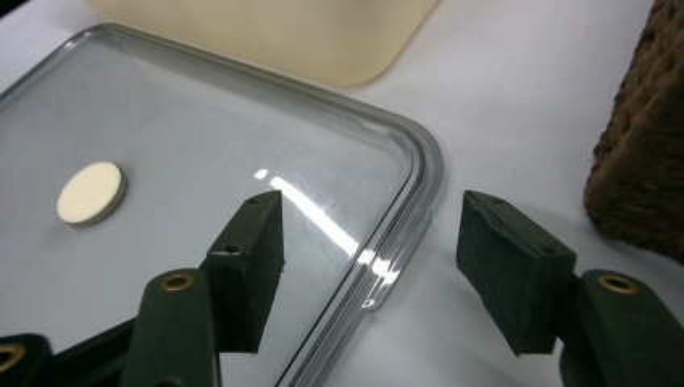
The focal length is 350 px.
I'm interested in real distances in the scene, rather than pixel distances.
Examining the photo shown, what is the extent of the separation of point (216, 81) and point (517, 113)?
0.160 meters

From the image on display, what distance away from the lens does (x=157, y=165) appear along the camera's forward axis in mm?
180

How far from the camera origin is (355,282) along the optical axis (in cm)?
12.5

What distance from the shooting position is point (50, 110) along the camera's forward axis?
230 mm

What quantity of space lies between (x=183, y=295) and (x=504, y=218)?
0.228 feet

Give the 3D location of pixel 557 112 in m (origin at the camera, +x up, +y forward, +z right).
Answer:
(0.034, 0.143, 0.089)

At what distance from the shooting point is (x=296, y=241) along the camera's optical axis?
140 mm

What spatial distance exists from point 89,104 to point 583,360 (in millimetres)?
275

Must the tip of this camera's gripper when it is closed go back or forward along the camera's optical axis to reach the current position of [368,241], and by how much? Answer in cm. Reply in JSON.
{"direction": "forward", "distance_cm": 2.0}

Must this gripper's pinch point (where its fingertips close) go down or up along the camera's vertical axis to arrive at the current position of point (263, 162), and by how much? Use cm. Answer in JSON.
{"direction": "up", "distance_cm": 2.1}

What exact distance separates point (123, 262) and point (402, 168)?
12.8cm

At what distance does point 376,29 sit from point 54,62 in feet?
0.850

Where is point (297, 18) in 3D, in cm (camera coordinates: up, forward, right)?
(7.2, 14.5, -1.8)

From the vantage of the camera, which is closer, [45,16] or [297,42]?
[297,42]

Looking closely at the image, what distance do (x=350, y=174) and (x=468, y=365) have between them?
8.2 cm

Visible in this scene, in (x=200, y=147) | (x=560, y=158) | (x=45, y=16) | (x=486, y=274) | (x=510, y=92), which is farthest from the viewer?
(x=45, y=16)

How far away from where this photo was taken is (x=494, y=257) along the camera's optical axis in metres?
0.080

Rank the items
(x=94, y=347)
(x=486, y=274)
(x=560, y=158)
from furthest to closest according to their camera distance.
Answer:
(x=560, y=158)
(x=486, y=274)
(x=94, y=347)

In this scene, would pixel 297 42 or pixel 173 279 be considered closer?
pixel 173 279

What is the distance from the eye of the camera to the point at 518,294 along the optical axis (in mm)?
71

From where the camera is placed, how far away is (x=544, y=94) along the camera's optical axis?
5.88 inches

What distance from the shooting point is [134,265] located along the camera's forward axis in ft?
0.497

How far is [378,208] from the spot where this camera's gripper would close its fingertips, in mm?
27

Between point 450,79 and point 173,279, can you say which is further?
point 450,79

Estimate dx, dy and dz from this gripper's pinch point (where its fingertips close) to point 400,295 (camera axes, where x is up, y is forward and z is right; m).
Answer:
(-0.029, 0.008, 0.012)

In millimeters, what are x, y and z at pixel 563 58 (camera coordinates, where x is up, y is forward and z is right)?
(61, 157, 100)

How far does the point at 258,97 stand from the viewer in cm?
18.8
